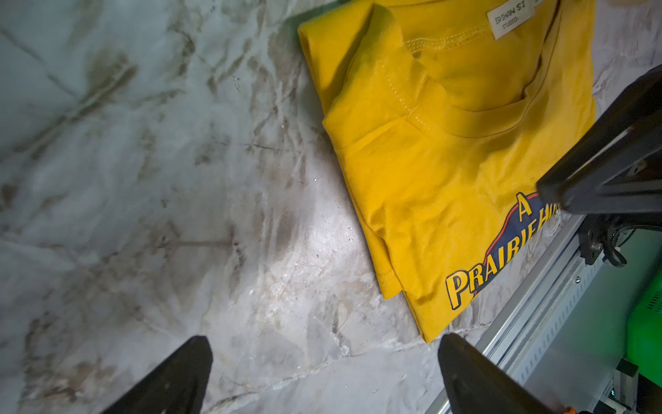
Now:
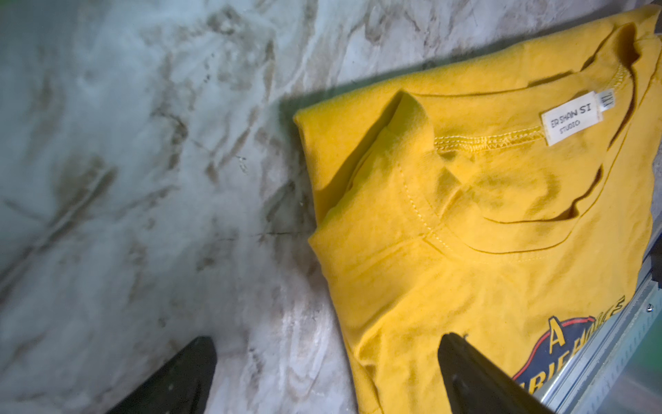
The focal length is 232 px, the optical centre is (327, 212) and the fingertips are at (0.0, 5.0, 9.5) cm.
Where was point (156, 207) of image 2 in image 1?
[166, 104]
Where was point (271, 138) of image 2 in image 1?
[260, 67]
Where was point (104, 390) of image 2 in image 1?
[111, 253]
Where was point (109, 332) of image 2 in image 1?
[120, 203]
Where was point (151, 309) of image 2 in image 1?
[155, 190]
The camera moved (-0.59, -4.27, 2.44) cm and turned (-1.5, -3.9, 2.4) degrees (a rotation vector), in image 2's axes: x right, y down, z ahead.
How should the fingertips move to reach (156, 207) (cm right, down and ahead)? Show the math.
Match in image 1: (166, 104)
Lens distortion: small
Without the rotation = (166, 104) rotated by (1.5, 3.9, -2.4) degrees = (182, 108)
Disparity in y = 108 - 207 = -99 px
Pixels from centre = 108 - 212 = -104 px
Depth = (focal length * move down - pixels from centre * move ahead) / disparity = (232 * (-4.27) - (-104) * 2.44) / (-99) = (-990.64 - (-253.76)) / (-99) = -736.88 / (-99) = 7.4 cm
Right of the camera = (x - centre x) * depth / focal length = (156 - 327) * 7.4 / 232 = -5.5 cm
Down from the camera = (y - centre y) * depth / focal length = (207 - 212) * 7.4 / 232 = -0.2 cm
Offset = (right, down, depth) - fingertips = (-5.5, -0.2, 7.4) - (0.0, 5.0, 9.5) = (-5.5, -5.2, -2.1) cm
Between the fingers? no
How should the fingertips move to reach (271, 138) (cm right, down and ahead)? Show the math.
Match in image 1: (260, 67)
Lens distortion: small
Without the rotation = (260, 67) rotated by (1.5, 3.9, -2.4) degrees = (270, 64)
Disparity in y = 64 - 138 = -74 px
Pixels from centre = 64 - 212 = -148 px
Depth = (focal length * move down - pixels from centre * move ahead) / disparity = (232 * (-4.27) - (-148) * 2.44) / (-74) = (-990.64 - (-361.12)) / (-74) = -629.52 / (-74) = 8.5 cm
Right of the camera: about -2.1 cm
Down from the camera: about -2.5 cm
Offset = (right, down, depth) - fingertips = (-2.1, -2.5, 8.5) - (0.0, 5.0, 9.5) = (-2.1, -7.5, -1.0) cm
Between the fingers? no
